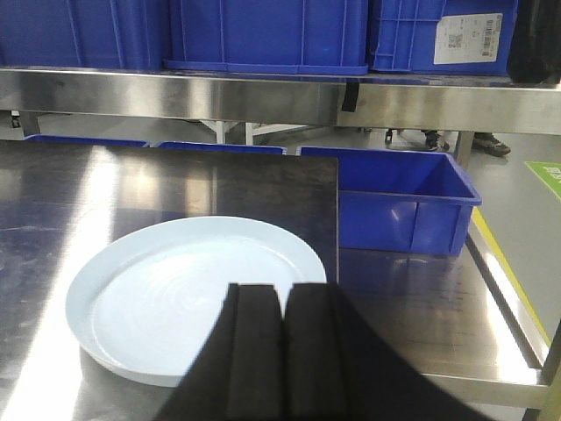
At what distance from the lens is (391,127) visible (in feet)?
1.884

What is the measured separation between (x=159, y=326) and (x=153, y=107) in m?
0.382

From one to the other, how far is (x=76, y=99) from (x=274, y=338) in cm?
62.0

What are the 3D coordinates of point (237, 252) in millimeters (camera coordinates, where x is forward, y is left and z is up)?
(380, 37, -50)

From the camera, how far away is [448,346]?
0.861m

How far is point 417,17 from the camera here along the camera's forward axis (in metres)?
0.681

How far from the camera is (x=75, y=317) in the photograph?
0.292 meters

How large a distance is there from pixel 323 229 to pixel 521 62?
0.449m

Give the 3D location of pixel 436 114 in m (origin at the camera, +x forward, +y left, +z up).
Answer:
(0.557, -0.199, 0.103)

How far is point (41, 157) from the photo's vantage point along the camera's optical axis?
0.589 meters

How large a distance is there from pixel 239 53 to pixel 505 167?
191.0cm

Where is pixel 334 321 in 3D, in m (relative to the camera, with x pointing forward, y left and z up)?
(0.096, -0.012, -0.028)

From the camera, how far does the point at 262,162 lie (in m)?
0.581

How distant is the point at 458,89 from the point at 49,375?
0.513 m

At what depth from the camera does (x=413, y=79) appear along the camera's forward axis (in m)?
0.610

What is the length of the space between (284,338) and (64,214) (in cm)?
41.9

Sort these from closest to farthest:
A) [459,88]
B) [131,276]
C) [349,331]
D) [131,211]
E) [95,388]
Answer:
1. [349,331]
2. [95,388]
3. [131,276]
4. [131,211]
5. [459,88]

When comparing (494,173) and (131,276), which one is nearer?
(131,276)

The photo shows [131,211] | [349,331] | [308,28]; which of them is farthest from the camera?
[308,28]

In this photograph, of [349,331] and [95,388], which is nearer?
[349,331]

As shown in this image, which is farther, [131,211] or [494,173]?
[494,173]

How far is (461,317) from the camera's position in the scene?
91.4cm

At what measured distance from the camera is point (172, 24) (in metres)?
0.728
